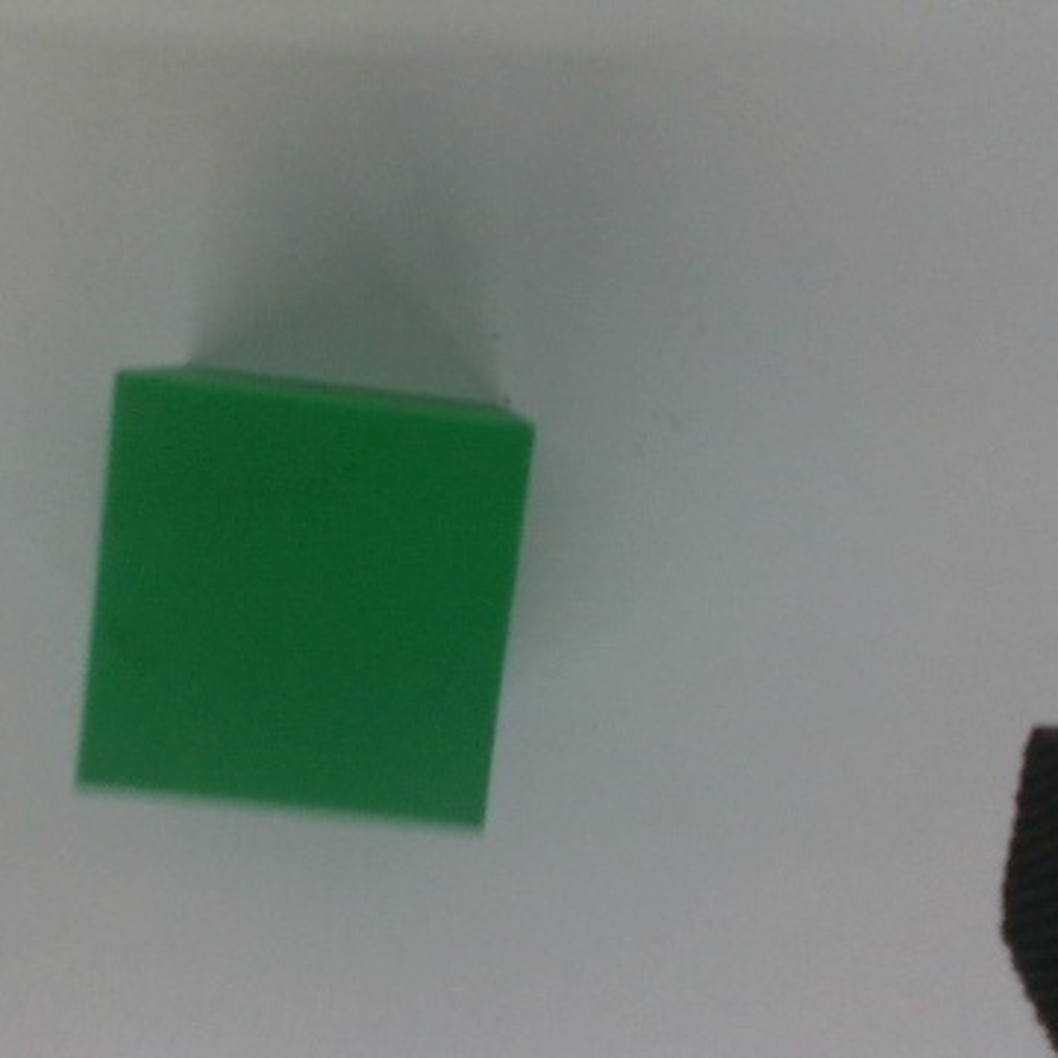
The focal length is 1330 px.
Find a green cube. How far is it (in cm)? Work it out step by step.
Location: (304, 598)
Edges: (99, 571), (511, 618)
Size in pixels = sqrt((511 - 99)^2 + (618 - 571)^2) = 415 px
True size: about 4.9 cm
Distance from the camera = focal length * true size / size in pixels = 1330 * 4.9 / 415 = 15.7 cm
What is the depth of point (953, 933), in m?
0.217
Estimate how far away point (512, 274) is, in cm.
20.3
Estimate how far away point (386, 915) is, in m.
0.216
